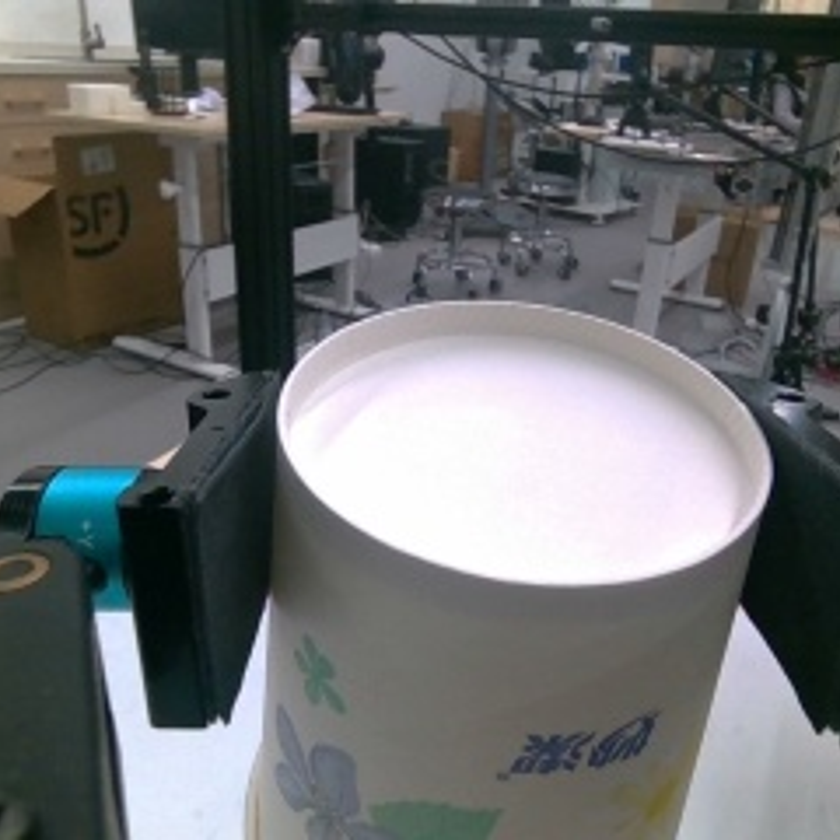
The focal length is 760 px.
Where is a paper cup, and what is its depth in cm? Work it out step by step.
Location: (526, 474)
Opposite edges: (274, 563), (735, 597)
Size in the image = sqrt((735 - 274)^2 + (597 - 563)^2) = 462 px
Real size ≈ 4.5 cm
Depth = focal length * real size / size in the image = 760 * 4.5 / 462 = 7.4 cm
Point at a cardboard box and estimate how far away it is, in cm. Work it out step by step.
Location: (96, 236)
Opposite edges: (64, 137), (97, 341)
Size in the image = sqrt((97 - 64)^2 + (341 - 137)^2) = 207 px
Real size ≈ 61.4 cm
Depth = focal length * real size / size in the image = 760 * 61.4 / 207 = 225.4 cm
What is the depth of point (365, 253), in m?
3.40
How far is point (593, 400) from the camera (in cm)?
9.1
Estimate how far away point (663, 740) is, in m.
0.07
